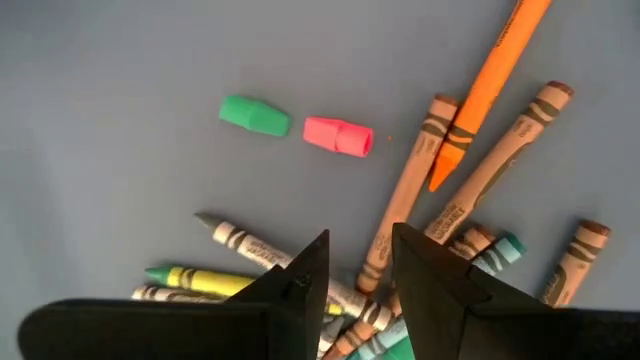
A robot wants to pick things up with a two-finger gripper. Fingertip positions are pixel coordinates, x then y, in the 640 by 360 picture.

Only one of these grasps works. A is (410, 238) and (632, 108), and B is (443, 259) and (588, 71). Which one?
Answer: B

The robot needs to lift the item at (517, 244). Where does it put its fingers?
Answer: [[432, 260], [594, 65]]

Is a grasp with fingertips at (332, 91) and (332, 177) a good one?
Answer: Yes

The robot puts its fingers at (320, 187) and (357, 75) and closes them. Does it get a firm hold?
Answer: Yes

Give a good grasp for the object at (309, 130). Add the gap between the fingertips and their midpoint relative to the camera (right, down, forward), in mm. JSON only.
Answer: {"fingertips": [[333, 178], [342, 87]], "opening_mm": 34, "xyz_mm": [5, -18, 121]}

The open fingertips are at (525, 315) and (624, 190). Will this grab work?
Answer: Yes

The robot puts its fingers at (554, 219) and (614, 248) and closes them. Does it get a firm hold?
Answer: Yes

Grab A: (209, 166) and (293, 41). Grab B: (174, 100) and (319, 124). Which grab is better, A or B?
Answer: A

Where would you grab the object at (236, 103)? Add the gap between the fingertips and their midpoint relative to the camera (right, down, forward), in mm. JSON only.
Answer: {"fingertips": [[246, 154], [272, 71]], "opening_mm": 33, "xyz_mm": [-24, -26, 122]}

